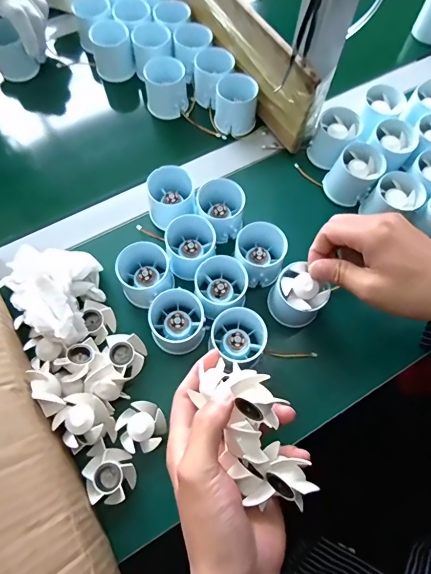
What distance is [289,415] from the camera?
27.5 cm

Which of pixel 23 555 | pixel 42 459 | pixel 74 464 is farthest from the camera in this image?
pixel 74 464

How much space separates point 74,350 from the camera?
34.9cm

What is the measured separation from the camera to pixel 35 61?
20.24 inches

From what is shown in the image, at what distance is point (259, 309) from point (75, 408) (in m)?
0.203

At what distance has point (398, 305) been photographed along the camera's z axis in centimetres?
29.2

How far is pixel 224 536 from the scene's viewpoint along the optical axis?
219 mm

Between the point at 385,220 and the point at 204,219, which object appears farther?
the point at 204,219

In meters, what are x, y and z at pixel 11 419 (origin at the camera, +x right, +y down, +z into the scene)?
(-0.155, 0.100, 0.277)

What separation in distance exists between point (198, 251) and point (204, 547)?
26.0cm

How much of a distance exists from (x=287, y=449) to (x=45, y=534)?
0.177 metres

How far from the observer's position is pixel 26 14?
0.470 metres

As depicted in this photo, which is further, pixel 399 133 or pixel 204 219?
pixel 399 133

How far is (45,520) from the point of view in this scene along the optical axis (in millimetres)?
255

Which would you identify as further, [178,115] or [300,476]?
[178,115]

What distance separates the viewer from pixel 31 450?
0.276m

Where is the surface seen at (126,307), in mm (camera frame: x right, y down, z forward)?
(-95, 22, 391)

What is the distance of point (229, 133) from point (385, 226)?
275 mm

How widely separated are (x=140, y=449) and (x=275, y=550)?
0.478ft

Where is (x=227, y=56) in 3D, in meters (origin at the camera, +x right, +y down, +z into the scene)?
(0.016, -0.304, 0.483)

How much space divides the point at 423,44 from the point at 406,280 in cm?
51.6

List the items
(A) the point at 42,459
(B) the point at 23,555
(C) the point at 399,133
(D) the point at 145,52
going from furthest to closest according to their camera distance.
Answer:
(D) the point at 145,52 → (C) the point at 399,133 → (A) the point at 42,459 → (B) the point at 23,555

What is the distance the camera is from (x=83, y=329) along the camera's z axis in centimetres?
35.4
